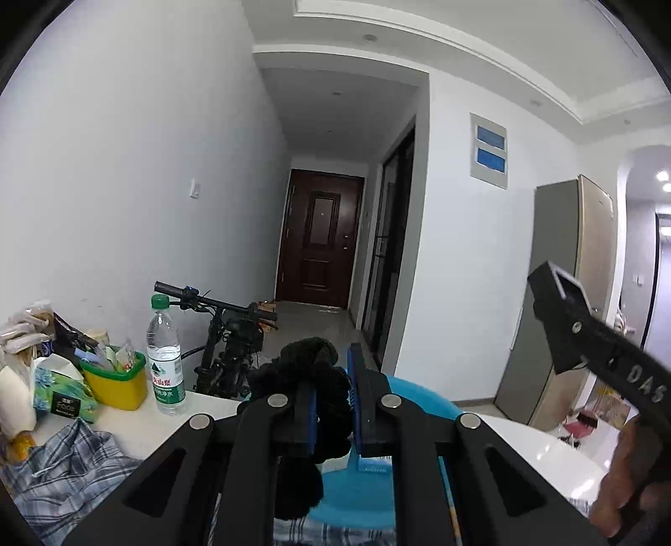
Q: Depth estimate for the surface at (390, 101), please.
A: Maybe 1.87 m.
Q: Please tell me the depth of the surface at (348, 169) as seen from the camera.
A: The camera is 3.95 m from the surface at (348, 169).
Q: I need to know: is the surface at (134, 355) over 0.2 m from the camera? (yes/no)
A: yes
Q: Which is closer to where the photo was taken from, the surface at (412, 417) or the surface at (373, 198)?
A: The surface at (412, 417) is closest.
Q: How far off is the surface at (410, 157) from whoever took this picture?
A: Close to 2.06 m.
